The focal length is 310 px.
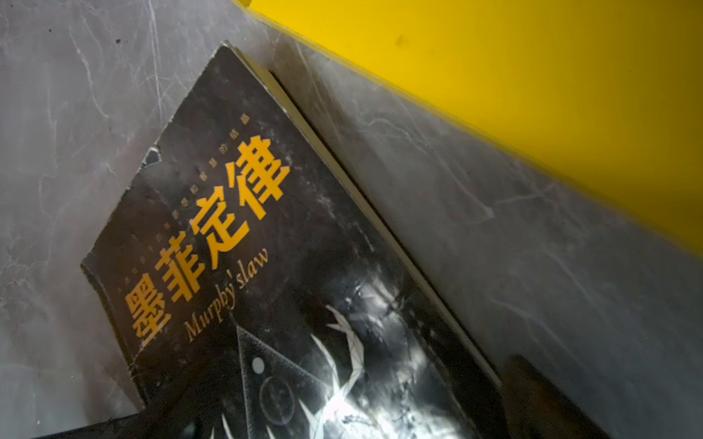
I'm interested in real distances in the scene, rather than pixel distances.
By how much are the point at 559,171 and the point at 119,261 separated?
20.1 centimetres

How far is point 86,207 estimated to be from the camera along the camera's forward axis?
208 millimetres

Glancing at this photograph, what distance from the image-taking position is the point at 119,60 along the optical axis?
197 mm

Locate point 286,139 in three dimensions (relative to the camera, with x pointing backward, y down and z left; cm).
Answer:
(-12.1, -3.0, 2.5)

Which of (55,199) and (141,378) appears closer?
(141,378)

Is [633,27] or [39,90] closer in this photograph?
[633,27]

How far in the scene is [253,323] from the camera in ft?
0.44

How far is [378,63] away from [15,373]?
12.39 inches

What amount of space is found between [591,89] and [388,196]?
7.5 cm

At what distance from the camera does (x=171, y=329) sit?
0.503ft

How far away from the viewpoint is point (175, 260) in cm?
15.1

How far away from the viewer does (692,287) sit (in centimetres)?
9.2

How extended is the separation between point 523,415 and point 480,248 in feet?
0.16

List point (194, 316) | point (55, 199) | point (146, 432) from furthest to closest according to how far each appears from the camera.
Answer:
1. point (55, 199)
2. point (194, 316)
3. point (146, 432)

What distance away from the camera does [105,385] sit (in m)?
0.20

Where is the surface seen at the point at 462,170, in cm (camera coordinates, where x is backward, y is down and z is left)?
(-11.7, -1.8, -4.2)

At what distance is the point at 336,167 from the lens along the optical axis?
0.12 meters

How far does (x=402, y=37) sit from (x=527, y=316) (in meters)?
0.10

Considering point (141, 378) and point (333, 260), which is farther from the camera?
point (141, 378)

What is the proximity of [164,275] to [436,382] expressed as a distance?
0.13 meters

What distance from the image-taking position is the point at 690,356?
93 millimetres

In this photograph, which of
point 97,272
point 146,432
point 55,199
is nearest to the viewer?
point 146,432

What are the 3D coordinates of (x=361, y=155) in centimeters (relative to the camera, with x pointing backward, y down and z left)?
(-13.3, -2.6, -0.4)
